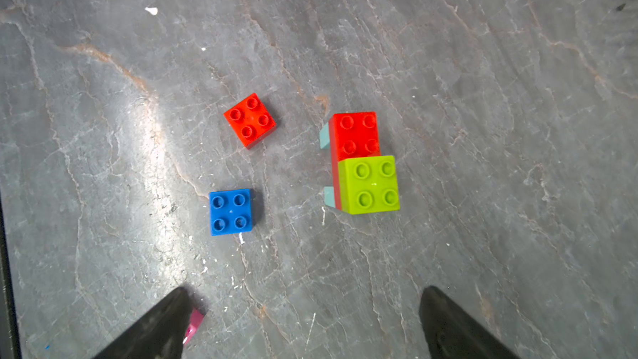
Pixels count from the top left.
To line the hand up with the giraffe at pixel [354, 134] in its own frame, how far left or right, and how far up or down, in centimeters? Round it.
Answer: It's 3cm right and 3cm up.
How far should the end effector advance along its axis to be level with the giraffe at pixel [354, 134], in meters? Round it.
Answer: The giraffe at pixel [354, 134] is 0.10m ahead.
